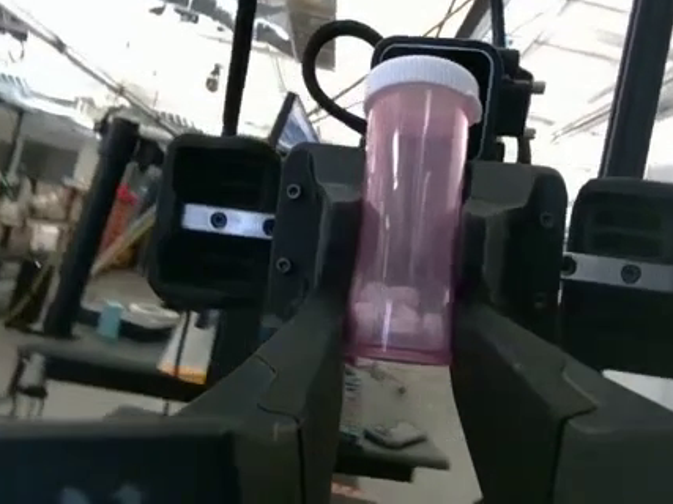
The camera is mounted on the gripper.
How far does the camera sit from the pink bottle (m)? 0.102 metres, roughly.
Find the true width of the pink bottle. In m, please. I'd say 0.019 metres.
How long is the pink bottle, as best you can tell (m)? Estimated 0.060 metres.
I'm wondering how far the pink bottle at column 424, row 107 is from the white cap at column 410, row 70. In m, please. Around 0.008 metres, point to point.
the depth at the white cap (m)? 0.103 metres from the camera.
